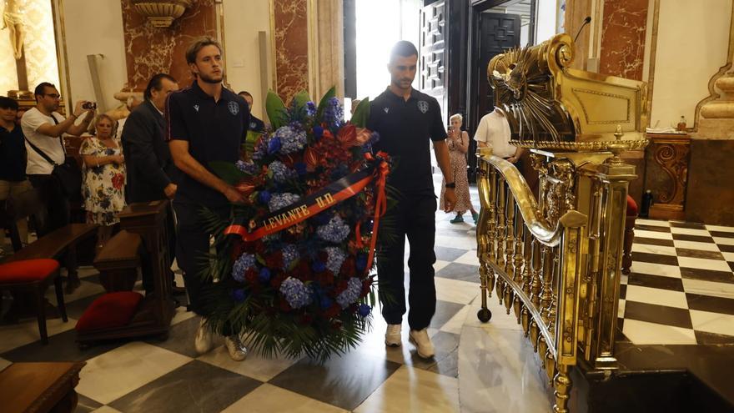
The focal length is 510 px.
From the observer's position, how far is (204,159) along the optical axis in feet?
8.64

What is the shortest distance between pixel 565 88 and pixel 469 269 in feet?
8.71

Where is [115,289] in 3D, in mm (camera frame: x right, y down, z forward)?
(-1663, 552, 3383)

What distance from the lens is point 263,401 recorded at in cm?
225

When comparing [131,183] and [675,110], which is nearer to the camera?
[131,183]

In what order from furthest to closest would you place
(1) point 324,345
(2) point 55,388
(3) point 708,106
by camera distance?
(3) point 708,106 → (1) point 324,345 → (2) point 55,388

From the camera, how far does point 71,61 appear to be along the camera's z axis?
22.3 ft

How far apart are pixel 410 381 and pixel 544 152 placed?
47.5 inches

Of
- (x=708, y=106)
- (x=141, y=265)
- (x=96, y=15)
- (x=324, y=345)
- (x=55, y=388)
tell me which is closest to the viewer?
(x=55, y=388)

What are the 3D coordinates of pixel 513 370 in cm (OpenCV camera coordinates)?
(70, 79, 246)

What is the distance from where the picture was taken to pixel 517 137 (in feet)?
7.43

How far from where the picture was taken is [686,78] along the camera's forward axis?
5.76 metres

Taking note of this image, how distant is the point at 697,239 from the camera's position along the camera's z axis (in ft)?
15.3

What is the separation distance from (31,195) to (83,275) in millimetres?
861

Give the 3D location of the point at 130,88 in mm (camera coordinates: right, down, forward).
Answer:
(-3128, -1567, 6766)

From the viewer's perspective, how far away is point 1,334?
10.2ft

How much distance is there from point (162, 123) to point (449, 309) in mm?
2401

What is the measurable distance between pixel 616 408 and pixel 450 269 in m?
2.44

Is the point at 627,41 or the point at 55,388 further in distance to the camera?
the point at 627,41

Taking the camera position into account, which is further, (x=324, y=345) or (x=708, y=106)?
(x=708, y=106)

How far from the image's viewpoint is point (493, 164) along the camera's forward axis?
2.71m

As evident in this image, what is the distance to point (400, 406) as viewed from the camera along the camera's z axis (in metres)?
2.19

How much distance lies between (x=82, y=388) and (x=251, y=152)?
1367 mm
